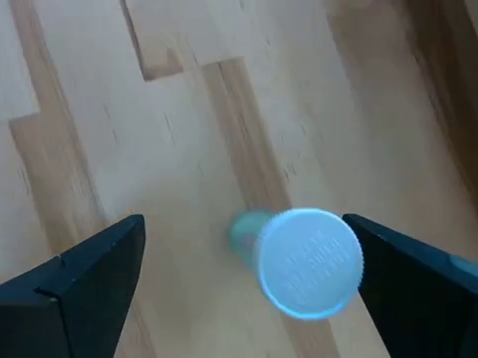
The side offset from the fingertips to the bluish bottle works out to 12 millimetres right.
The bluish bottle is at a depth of 80 millimetres.
